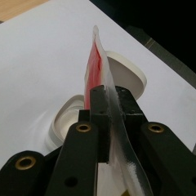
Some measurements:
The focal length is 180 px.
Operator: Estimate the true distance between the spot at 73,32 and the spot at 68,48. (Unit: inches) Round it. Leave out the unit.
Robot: 2
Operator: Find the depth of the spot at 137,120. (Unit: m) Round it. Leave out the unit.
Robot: 0.09
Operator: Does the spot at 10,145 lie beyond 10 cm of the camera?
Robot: yep
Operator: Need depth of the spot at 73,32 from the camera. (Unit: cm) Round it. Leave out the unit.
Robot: 43
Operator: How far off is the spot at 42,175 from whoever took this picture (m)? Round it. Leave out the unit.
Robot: 0.06
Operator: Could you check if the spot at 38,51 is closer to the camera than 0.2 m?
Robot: nope
